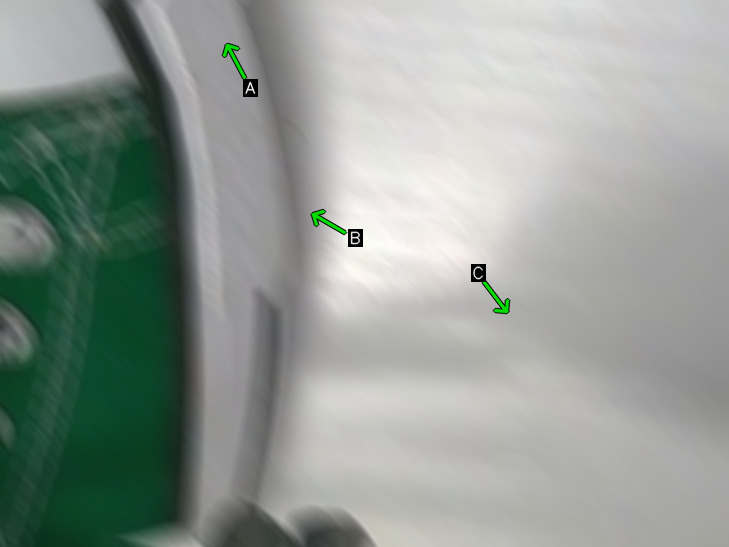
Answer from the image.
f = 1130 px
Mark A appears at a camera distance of 17.5 centimeters.
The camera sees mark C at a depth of 18.8 centimeters.
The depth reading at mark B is 19.6 centimeters.
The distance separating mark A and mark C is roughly 6.2 centimeters.
